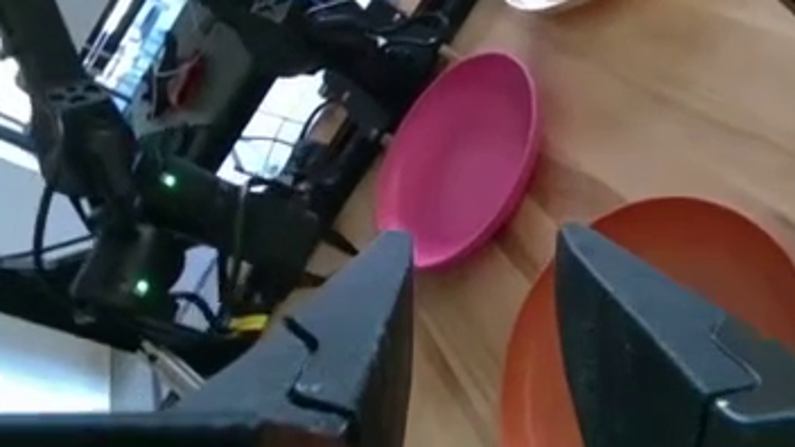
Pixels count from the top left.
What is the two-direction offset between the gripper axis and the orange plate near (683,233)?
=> Shift 141 mm to the right and 144 mm down.
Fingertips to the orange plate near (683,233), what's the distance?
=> About 338 mm straight-line.
